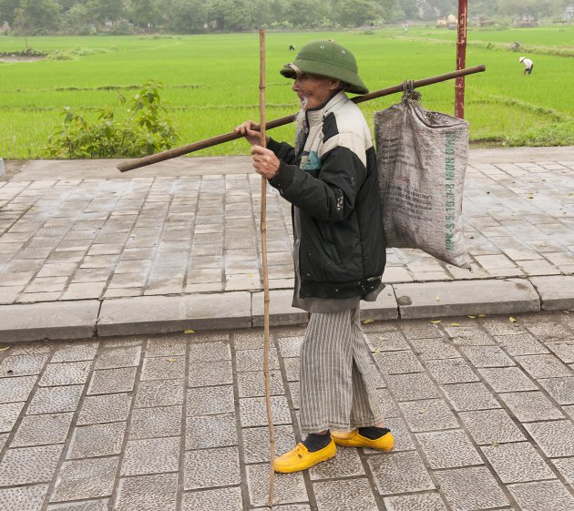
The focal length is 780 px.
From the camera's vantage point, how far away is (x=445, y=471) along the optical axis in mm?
3186

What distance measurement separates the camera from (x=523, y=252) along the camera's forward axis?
5.78 meters

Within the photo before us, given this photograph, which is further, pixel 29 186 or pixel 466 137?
pixel 29 186

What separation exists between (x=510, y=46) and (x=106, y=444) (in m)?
40.1

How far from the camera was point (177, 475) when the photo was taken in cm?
321

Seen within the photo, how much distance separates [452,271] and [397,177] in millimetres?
2250

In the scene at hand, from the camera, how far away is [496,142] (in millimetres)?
11242

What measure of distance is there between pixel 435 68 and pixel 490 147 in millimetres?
17395

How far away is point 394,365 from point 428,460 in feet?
3.13

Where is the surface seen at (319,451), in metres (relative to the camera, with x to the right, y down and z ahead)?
(0.14, 0.82, 3.26)

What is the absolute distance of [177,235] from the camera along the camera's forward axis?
21.3 feet

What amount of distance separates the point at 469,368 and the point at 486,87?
17.6 meters

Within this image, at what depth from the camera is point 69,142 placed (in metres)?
10.6

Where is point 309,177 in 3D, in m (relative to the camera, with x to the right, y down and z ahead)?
(0.08, -0.28, 2.81)

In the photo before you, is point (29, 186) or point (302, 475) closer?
point (302, 475)

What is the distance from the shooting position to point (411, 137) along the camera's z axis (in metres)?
3.25

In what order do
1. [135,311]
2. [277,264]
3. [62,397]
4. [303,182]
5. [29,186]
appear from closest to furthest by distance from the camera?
[303,182] < [62,397] < [135,311] < [277,264] < [29,186]

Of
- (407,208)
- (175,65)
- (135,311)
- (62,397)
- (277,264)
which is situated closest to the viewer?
(407,208)

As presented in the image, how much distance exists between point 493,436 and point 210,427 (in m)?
1.28

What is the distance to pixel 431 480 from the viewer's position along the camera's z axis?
313 centimetres

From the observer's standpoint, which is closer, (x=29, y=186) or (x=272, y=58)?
(x=29, y=186)

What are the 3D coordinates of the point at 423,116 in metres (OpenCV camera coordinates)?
(0.57, -0.58, 3.22)

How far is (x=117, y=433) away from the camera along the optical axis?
3.57 meters
